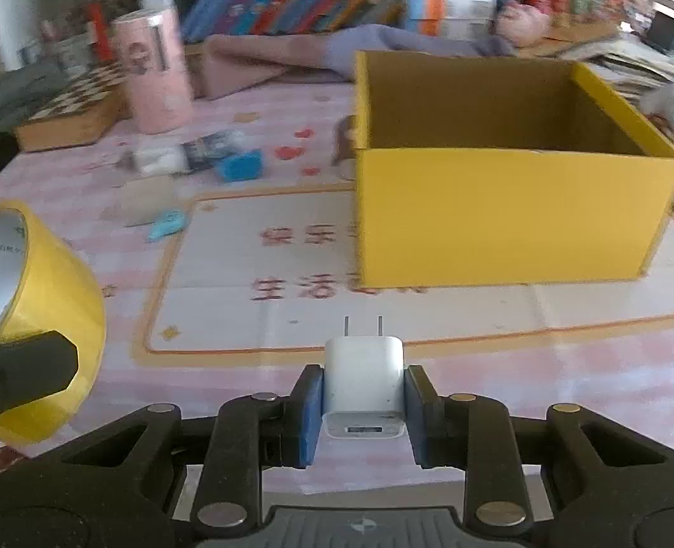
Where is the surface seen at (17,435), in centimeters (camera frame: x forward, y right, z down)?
(12.8, -10.9, 5.5)

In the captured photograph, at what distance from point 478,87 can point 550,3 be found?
46.0 centimetres

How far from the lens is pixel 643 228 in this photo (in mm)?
305

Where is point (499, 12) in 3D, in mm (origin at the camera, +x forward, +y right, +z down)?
(679, 270, -441)

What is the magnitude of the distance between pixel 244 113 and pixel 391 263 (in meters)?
0.381

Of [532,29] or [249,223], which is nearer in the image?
[249,223]

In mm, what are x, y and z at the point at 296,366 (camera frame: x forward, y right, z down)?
(310, -27, 61)

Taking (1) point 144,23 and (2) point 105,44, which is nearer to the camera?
(1) point 144,23

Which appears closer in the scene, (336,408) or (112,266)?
(336,408)

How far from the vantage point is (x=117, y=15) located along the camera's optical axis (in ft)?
2.616

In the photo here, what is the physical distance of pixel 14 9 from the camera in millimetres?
732

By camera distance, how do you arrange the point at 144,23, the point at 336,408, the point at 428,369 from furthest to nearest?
1. the point at 144,23
2. the point at 428,369
3. the point at 336,408

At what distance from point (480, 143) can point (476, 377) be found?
290mm

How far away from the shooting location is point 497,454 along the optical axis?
73 mm

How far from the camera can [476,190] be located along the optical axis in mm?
285

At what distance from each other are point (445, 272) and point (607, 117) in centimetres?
22.2

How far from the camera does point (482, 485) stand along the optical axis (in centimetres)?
6.4

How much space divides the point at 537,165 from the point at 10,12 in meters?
1.061

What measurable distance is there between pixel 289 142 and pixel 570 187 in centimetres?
34.3

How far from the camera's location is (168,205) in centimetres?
44.1

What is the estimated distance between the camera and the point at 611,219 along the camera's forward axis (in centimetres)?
30.0

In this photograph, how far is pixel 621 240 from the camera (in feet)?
1.030

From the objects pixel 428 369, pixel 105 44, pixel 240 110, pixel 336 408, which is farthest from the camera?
pixel 105 44
